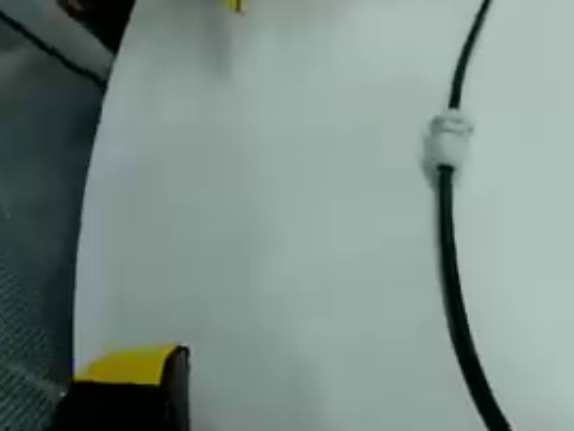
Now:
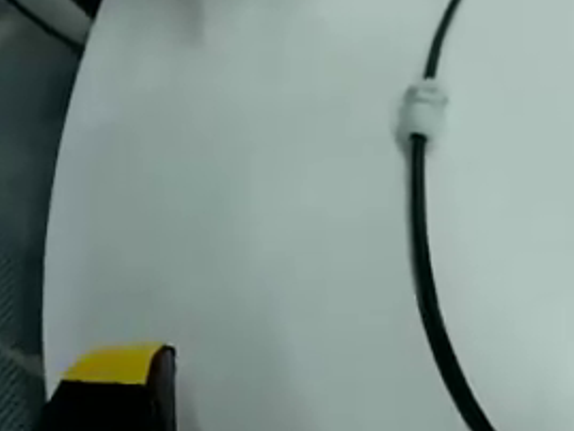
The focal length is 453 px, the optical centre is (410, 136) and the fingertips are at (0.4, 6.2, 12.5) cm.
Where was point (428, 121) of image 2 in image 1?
[454, 151]
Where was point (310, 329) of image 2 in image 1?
[341, 355]
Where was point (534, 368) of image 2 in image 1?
[561, 389]
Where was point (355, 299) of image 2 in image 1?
[386, 326]
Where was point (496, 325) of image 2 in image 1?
[524, 348]
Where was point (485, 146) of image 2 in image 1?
[510, 173]
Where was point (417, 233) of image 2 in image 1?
[446, 263]
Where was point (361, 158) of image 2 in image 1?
[389, 191]
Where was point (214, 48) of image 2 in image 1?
[240, 82]
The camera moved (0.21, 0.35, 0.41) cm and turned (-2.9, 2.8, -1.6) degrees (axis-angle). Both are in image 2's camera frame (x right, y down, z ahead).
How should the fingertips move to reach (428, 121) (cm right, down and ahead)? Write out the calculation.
Match in image 1: (454, 151)
Lens distortion: small
Corrected for the turn = (454, 151) rotated by (2.9, -2.8, 1.6) degrees = (432, 129)
Disparity in y = 129 - 121 = 8 px, too small to triangulate
Depth by eye ≈ 22.3 cm
Right of the camera = (x - centre x) × depth / focal length = (428 - 410) × 22.3 / 453 = 0.9 cm
Down from the camera = (y - centre y) × depth / focal length = (121 - 136) × 22.3 / 453 = -0.7 cm
From the fingertips = (right, down, depth) - fingertips = (0.9, -0.7, 22.3) - (0.4, 6.2, 12.5) = (0.5, -6.9, 9.8) cm
Between the fingers? no
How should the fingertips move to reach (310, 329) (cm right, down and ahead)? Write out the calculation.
Match in image 1: (341, 355)
Lens distortion: too large to triangulate
Depth by eye ≈ 17.1 cm
Right of the camera ≈ -4.1 cm
Down from the camera ≈ 7.9 cm
From the fingertips = (right, down, depth) - fingertips = (-4.1, 7.9, 17.1) - (0.4, 6.2, 12.5) = (-4.5, 1.7, 4.6) cm
Between the fingers? no
